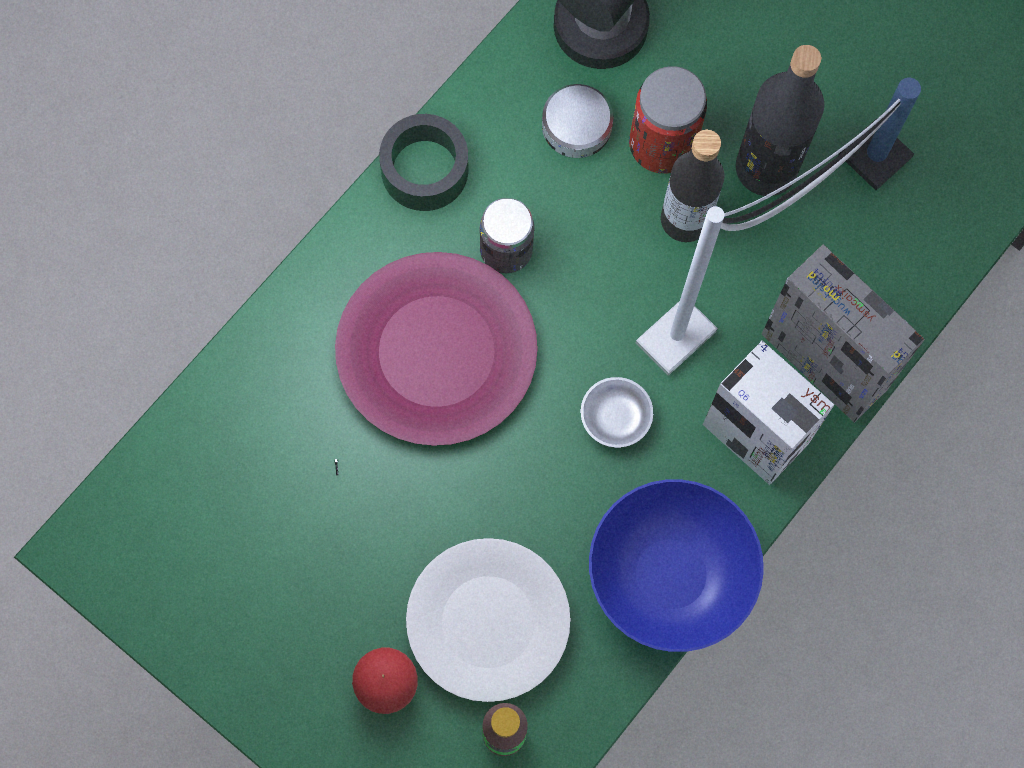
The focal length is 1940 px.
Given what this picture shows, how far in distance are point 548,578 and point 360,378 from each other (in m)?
0.320

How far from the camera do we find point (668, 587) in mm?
2192

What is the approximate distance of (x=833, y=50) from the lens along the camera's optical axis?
2.384m

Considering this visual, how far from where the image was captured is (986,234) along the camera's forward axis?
91.34 inches

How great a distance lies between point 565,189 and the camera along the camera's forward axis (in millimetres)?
2328

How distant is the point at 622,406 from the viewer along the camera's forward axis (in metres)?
2.250

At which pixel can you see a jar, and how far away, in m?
(666, 118), 2.204 m

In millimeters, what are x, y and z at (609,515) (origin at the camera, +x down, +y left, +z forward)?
(147, -109, 2160)

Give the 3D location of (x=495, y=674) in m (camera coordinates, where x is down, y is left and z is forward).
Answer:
(0.324, 0.018, 2.159)

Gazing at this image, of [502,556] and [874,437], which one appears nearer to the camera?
[502,556]

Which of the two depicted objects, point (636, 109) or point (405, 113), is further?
point (405, 113)

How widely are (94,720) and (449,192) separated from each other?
125.0 centimetres

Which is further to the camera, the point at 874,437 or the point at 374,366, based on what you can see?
the point at 874,437

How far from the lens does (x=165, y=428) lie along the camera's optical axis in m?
2.239

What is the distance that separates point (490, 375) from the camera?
225.7 centimetres

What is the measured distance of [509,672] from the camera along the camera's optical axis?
7.083ft

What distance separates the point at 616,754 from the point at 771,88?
132.1cm

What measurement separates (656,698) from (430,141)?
1.152m
